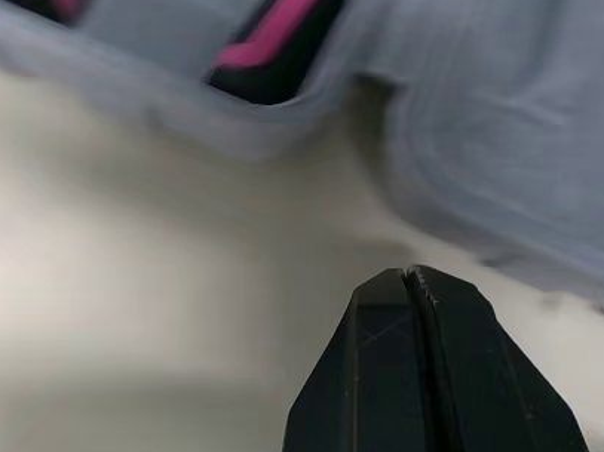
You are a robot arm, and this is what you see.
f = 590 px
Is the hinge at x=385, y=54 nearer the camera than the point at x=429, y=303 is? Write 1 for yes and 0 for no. 0
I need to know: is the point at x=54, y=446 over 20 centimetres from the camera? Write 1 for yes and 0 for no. 0
